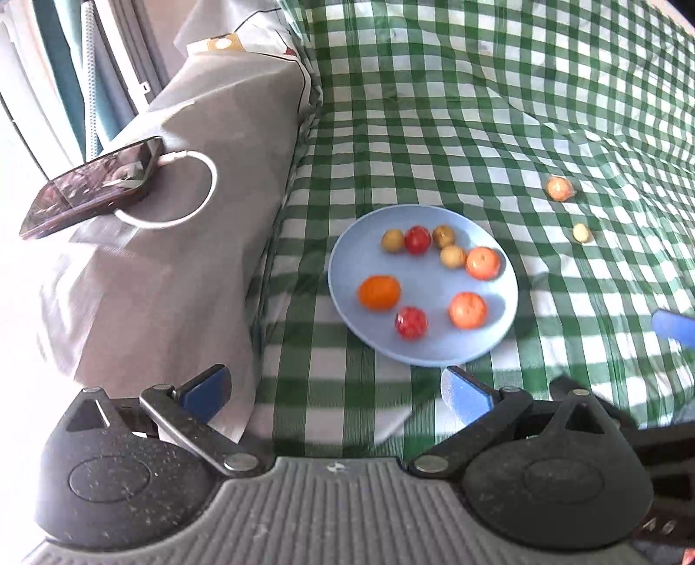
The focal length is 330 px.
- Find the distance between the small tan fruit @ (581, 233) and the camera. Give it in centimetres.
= 34.4
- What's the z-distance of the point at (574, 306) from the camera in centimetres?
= 29.9
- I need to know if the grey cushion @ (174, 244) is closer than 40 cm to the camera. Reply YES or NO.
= YES
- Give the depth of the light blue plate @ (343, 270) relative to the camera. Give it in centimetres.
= 32.1
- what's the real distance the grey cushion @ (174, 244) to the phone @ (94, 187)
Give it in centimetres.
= 9.4
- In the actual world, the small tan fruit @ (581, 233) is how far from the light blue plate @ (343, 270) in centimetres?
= 33.0
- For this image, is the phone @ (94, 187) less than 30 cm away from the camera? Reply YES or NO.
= YES
